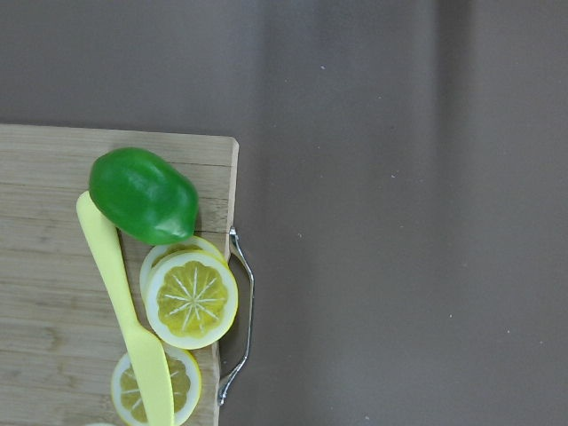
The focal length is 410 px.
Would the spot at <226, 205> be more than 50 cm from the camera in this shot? no
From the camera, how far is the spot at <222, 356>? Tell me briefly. Close to 28 cm.
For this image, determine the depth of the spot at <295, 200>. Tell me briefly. It's roughly 29 cm from the lens.
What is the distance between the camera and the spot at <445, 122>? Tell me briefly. It's 29 cm away.
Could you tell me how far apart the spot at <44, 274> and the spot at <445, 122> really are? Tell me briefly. 29 cm or so.
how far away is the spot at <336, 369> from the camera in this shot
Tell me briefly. Approximately 28 cm.
